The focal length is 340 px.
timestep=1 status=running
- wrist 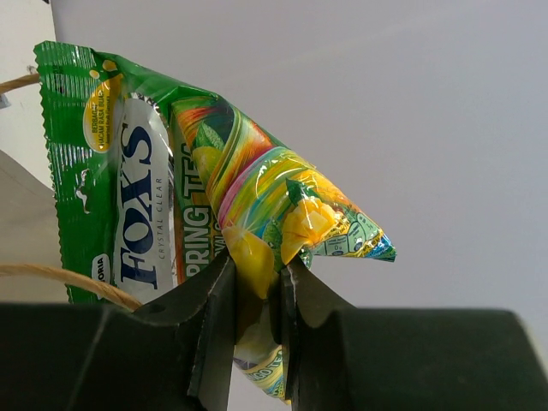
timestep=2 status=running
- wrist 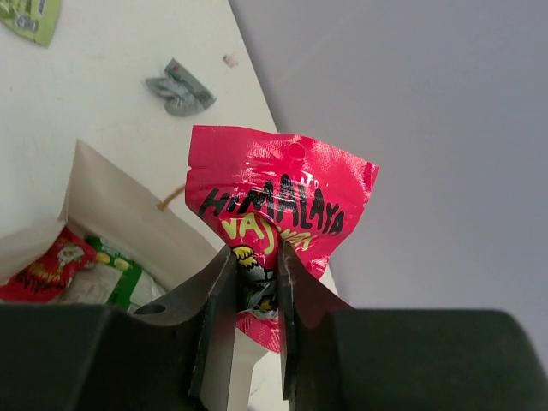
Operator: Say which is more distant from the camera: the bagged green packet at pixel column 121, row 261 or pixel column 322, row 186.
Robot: I think the bagged green packet at pixel column 121, row 261.
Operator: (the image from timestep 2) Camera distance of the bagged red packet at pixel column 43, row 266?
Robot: 38.2cm.
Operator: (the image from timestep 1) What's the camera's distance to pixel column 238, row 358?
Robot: That's 12.1cm.
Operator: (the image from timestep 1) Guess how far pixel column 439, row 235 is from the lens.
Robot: Maybe 45.0cm.
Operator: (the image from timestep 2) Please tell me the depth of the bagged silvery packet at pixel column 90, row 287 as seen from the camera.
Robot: Its depth is about 38.3cm.
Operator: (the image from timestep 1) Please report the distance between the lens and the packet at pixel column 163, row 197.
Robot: Around 13.7cm.
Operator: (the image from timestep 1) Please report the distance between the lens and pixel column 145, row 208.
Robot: 13.9cm or so.
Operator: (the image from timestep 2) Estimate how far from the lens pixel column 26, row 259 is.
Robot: Close to 38.1cm.
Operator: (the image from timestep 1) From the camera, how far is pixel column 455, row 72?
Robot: 45.2cm, roughly.
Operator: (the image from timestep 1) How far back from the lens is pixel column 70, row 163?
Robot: Its depth is about 13.5cm.
